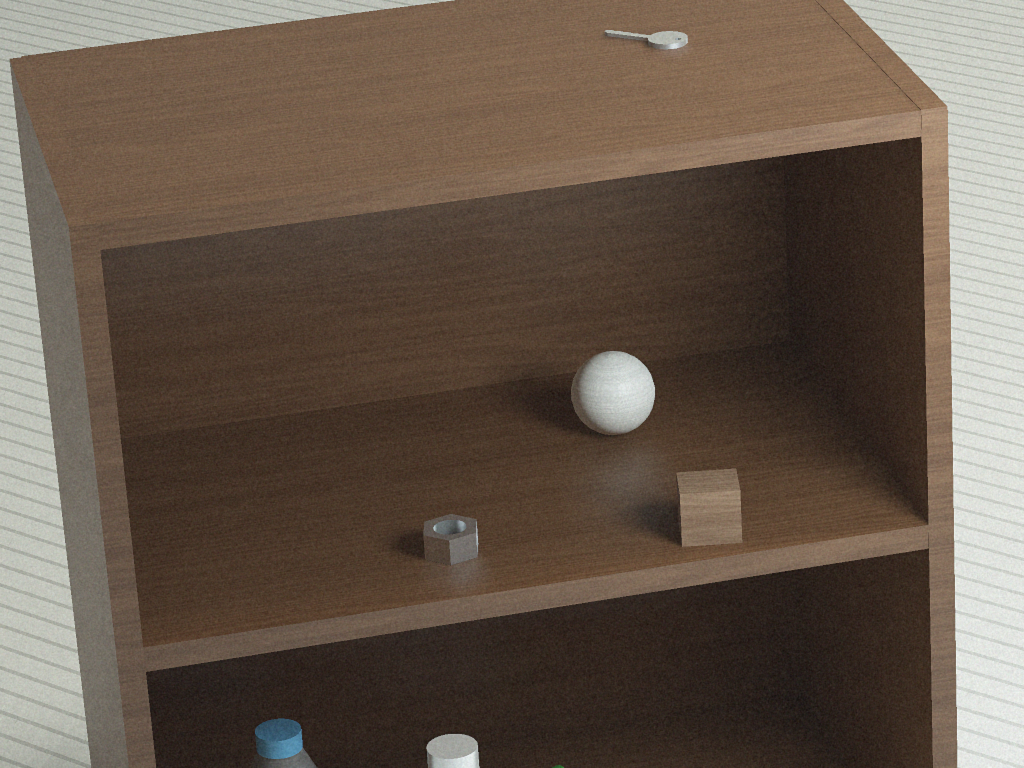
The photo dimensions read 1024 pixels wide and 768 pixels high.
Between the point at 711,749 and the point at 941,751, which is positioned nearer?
the point at 941,751

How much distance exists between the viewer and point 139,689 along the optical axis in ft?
7.835

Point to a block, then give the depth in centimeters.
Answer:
[709,507], 244.8 centimeters

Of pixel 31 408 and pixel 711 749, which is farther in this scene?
pixel 31 408

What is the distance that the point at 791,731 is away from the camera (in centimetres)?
279.1

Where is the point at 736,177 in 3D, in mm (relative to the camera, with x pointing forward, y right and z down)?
(2677, 149, -137)

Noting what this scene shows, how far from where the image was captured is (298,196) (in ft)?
7.511

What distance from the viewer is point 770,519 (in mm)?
2485

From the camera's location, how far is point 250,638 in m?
2.392

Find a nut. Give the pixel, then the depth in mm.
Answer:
(450,539), 2447 mm

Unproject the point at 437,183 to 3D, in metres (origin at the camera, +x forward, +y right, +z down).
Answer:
(2.305, -0.043, -0.114)

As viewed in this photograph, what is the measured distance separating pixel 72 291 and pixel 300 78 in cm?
24.4

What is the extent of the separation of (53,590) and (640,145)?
920mm

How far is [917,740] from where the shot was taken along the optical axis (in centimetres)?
256.1

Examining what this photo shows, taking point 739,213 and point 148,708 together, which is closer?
point 148,708

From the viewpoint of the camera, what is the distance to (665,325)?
8.883 feet

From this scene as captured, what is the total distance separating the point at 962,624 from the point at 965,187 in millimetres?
868

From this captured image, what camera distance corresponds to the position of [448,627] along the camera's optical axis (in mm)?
2760

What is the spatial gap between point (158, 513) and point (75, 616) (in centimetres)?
16.6
